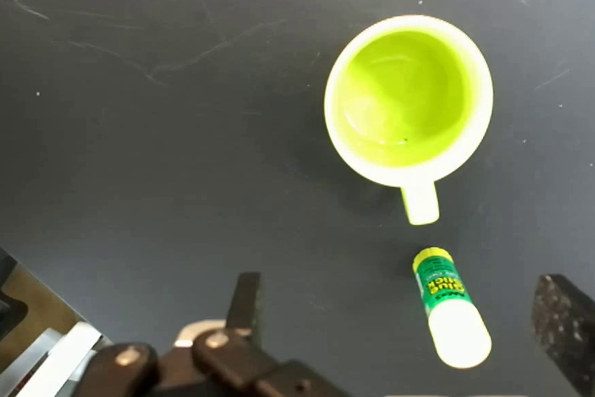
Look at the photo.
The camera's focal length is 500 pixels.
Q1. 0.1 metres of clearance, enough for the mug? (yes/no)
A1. Yes.

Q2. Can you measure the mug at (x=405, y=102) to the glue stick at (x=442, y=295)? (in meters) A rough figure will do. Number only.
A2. 0.13

